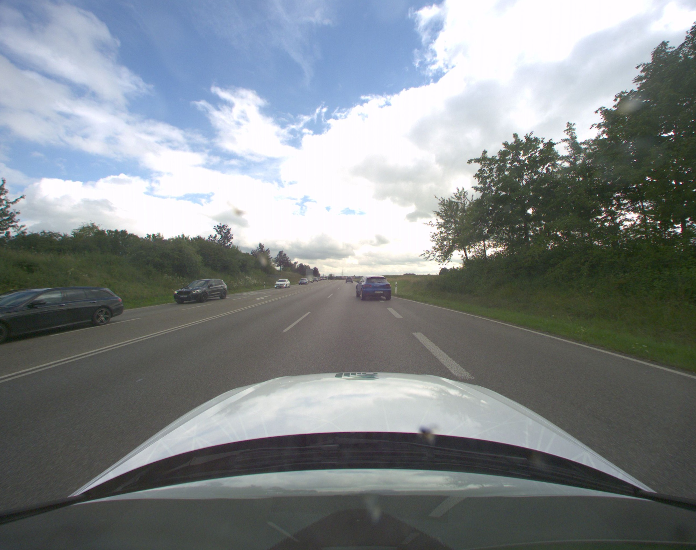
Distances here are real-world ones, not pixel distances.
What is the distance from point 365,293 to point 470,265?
402 inches

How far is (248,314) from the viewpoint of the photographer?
1146 cm

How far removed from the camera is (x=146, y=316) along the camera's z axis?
1177 centimetres

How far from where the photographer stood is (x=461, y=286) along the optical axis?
18146 mm

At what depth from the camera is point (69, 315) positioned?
8.60m

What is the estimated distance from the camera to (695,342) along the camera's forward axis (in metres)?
6.34

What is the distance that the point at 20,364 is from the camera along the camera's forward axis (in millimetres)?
5105

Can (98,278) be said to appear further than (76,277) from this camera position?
Yes

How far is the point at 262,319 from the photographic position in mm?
9720

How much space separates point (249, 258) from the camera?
155ft

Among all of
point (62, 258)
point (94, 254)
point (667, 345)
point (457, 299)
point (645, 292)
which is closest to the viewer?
point (667, 345)

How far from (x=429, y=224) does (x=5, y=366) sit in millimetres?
22888

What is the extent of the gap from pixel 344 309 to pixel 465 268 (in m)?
12.5

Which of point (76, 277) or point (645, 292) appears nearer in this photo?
point (645, 292)

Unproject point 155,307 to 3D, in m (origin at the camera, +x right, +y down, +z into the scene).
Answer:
(-12.08, 2.06, 15.90)

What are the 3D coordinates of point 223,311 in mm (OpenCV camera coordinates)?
(-6253, 1813, 12591)

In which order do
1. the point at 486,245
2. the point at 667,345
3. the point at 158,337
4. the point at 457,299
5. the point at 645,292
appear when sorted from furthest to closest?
the point at 486,245
the point at 457,299
the point at 645,292
the point at 158,337
the point at 667,345

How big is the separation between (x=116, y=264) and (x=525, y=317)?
98.0ft

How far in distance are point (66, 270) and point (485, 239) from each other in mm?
29103

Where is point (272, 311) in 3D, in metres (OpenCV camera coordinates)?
(-3.72, 1.74, 12.09)

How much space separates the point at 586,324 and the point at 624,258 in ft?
18.4

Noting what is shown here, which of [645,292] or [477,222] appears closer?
[645,292]

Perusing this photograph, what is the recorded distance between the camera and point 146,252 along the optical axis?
25.5 m
